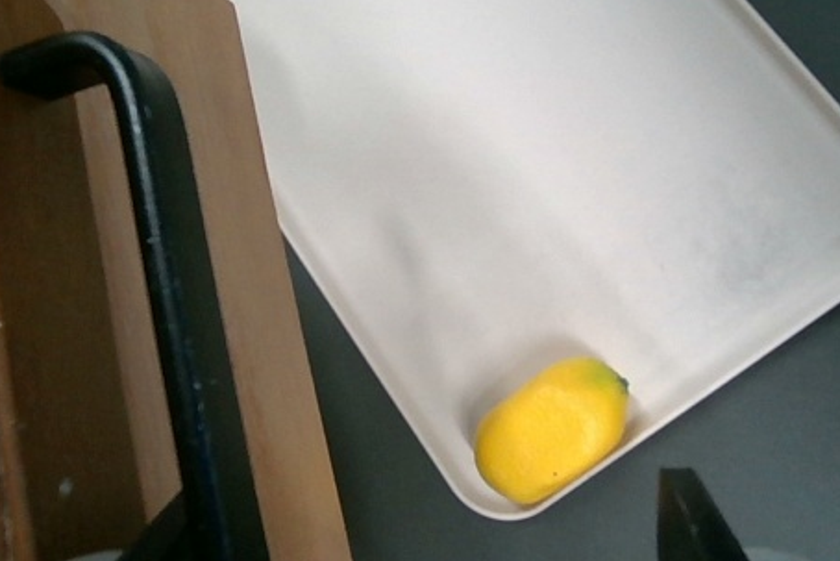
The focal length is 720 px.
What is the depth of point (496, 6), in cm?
39.7
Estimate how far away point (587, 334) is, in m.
0.373
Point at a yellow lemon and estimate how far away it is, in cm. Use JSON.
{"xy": [561, 421], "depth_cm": 33.0}
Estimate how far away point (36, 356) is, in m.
0.134
